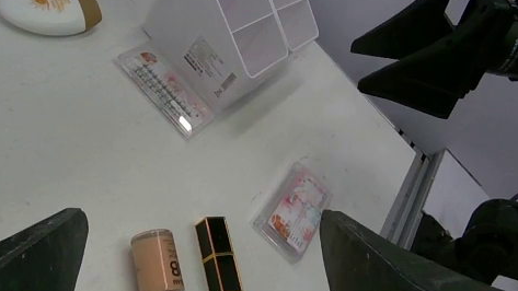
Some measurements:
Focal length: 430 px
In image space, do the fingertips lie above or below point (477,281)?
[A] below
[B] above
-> [B] above
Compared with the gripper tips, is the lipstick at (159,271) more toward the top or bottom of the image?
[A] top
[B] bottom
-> [B] bottom
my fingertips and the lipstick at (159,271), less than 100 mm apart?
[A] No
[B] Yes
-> [A] No
